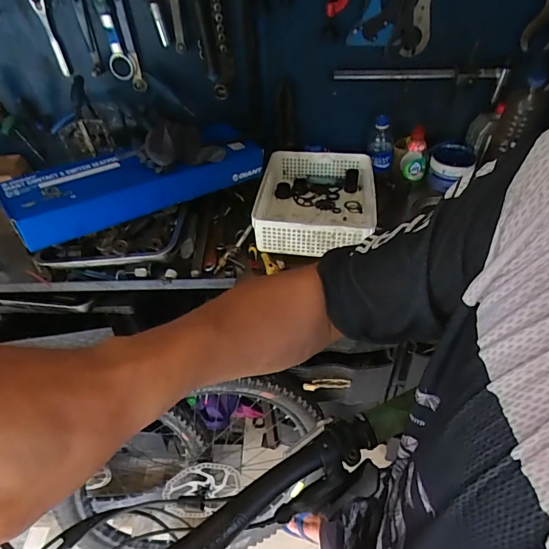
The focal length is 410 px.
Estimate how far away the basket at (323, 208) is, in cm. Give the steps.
Edges: (252, 207), (377, 207)
True size: about 29.0 cm
Size in pixels = 377 - 252 = 125 px
Distance from the camera = focal length * true size / size in pixels = 410 * 29.0 / 125 = 95.1 cm
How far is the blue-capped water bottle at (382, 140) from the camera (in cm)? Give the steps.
Edges: (376, 116), (384, 172)
True size: about 14.3 cm
Size in pixels = sqrt((384 - 376)^2 + (172 - 116)^2) = 57 px
Distance from the camera = focal length * true size / size in pixels = 410 * 14.3 / 57 = 102.9 cm
